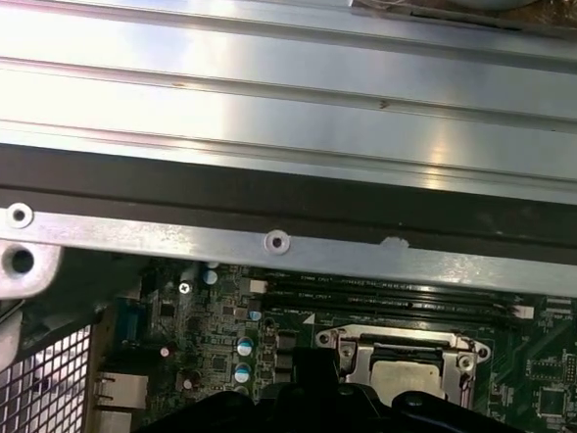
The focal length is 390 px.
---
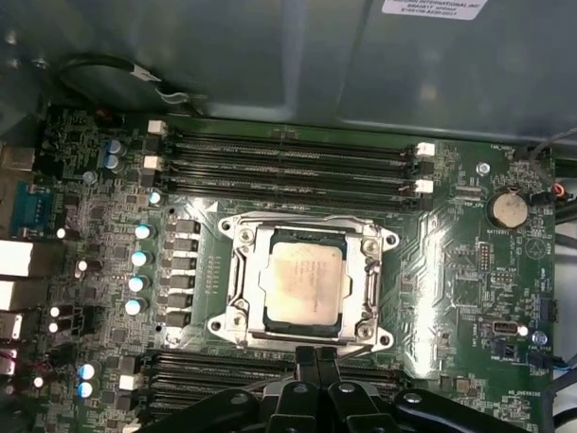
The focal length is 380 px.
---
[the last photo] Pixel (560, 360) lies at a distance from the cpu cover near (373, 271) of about 10.6cm.
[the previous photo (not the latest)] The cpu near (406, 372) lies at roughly 21.7cm from the camera.
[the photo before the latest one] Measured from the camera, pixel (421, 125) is 25.7cm away.
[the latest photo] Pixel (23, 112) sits 17.2cm from the camera.
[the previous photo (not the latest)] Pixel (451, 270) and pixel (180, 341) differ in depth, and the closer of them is pixel (451, 270).
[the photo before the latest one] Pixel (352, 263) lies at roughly 7.6cm from the camera.
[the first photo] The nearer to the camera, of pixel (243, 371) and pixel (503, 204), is pixel (503, 204).
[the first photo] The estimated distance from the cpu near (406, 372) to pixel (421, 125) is 15.5cm.
